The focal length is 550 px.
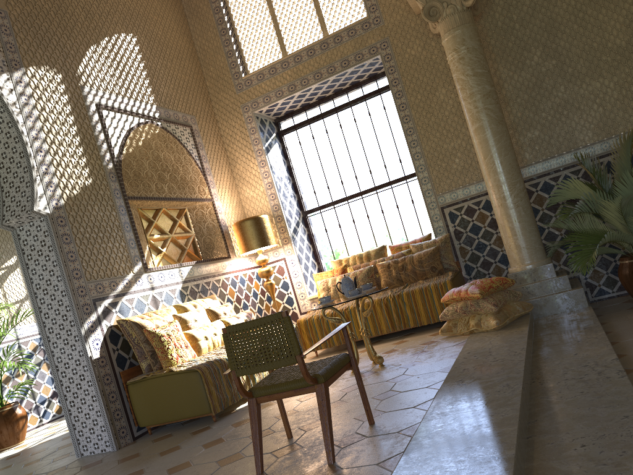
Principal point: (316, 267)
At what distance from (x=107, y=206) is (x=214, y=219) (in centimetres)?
276

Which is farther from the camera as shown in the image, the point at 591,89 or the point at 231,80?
the point at 231,80

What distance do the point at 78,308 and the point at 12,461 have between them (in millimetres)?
3264

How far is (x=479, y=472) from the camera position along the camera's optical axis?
3.25 meters

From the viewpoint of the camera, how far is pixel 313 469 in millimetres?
4120

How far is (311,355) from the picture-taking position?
33.5 ft

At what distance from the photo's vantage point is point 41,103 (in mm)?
7341

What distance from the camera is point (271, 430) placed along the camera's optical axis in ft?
18.4

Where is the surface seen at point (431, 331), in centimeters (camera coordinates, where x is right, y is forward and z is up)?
(186, 887, -102)

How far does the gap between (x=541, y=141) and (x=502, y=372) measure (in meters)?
5.46

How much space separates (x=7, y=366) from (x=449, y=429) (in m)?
9.33

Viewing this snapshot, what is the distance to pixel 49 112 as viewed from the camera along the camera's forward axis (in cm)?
743

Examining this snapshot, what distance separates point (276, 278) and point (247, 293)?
879 millimetres

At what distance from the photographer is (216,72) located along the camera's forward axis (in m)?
11.4

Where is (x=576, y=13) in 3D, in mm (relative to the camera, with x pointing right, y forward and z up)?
(4210, 8865, 4114)

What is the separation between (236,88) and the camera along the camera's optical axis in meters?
11.3

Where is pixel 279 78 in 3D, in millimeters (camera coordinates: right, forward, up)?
(-734, 10929, 3776)

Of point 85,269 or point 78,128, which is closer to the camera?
point 85,269

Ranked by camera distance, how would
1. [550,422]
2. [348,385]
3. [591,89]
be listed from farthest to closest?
[591,89] > [348,385] > [550,422]

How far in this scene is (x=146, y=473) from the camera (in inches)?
213

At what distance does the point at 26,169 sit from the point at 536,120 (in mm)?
7831

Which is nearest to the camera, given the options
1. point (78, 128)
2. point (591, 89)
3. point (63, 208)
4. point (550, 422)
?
point (550, 422)
